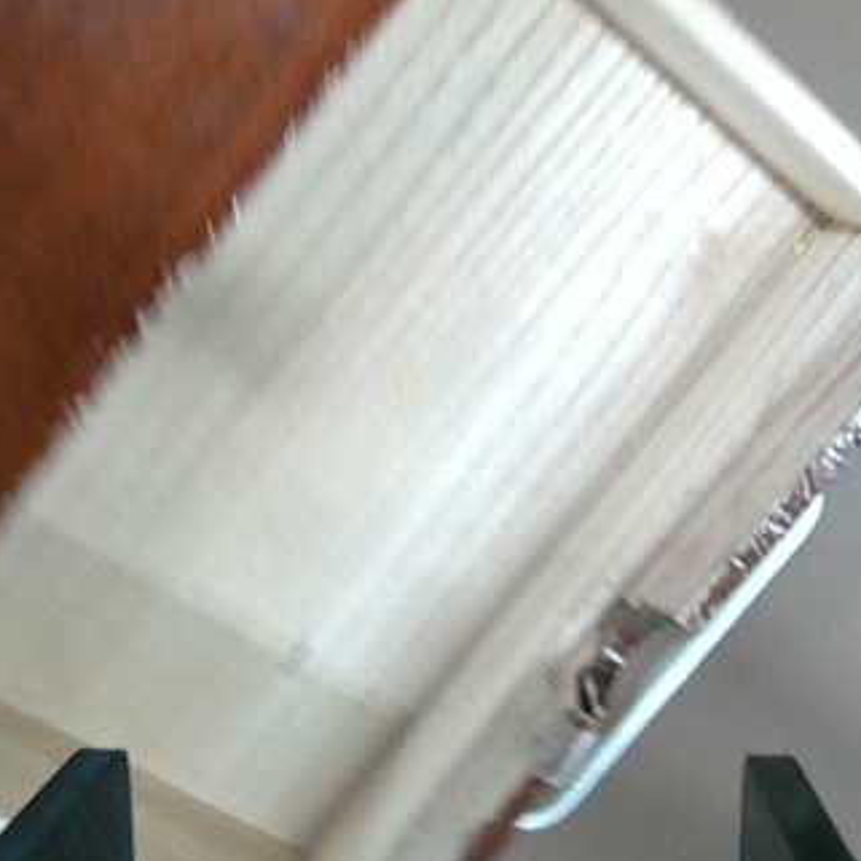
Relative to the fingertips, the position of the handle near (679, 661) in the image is higher.
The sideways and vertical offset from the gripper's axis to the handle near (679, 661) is 6.8 centimetres right and 3.3 centimetres down.
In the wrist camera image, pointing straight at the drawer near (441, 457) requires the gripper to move up.
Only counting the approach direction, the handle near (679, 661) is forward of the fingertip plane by 17.4 centimetres.
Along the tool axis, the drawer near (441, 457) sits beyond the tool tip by 19.5 centimetres.
